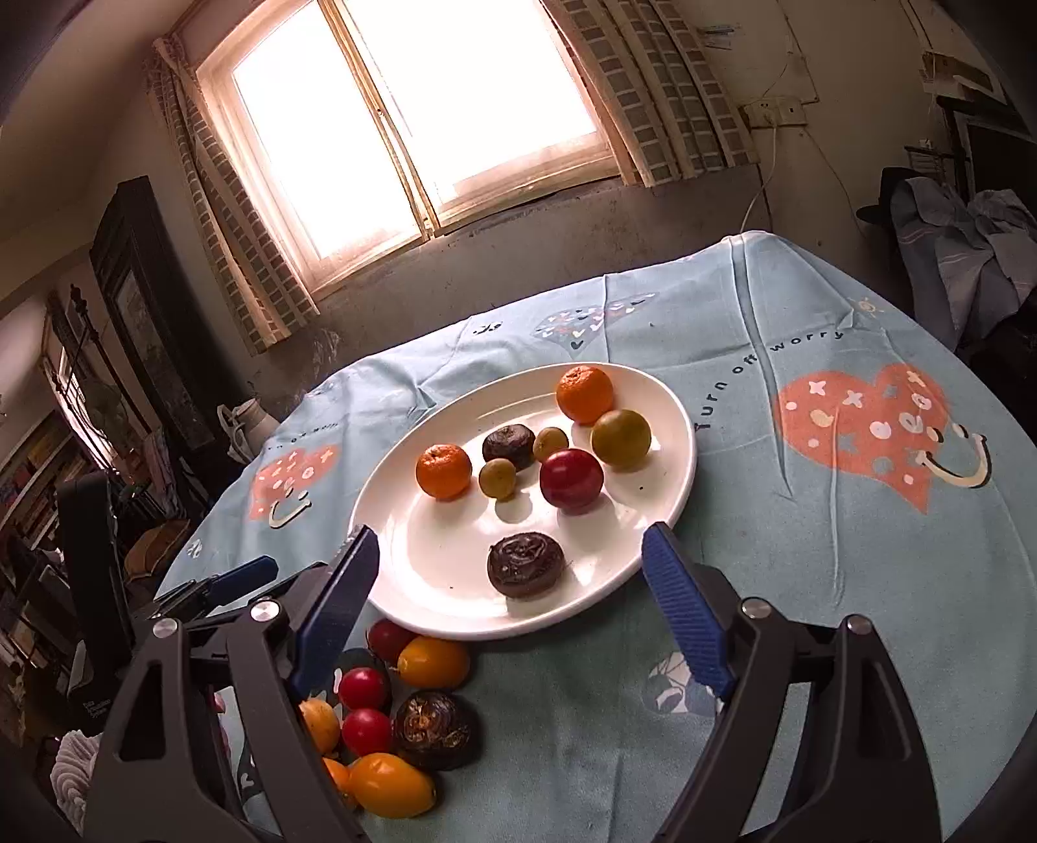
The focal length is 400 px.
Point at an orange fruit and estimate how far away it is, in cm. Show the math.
Position in the image: (584, 393)
Endpoints: (563, 412), (606, 374)
Span in the image = √((606 - 563)² + (412 - 374)²) = 57 px
Real span ≈ 4.4 cm
Distance = focal length × real span / span in the image = 400 × 4.4 / 57 = 30.9 cm
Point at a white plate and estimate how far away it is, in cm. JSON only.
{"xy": [433, 587], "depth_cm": 23.9}
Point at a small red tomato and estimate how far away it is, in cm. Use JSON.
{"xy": [365, 727], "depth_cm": 15.2}
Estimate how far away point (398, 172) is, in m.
0.887
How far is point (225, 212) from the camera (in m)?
0.878
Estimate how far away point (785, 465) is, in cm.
19.5
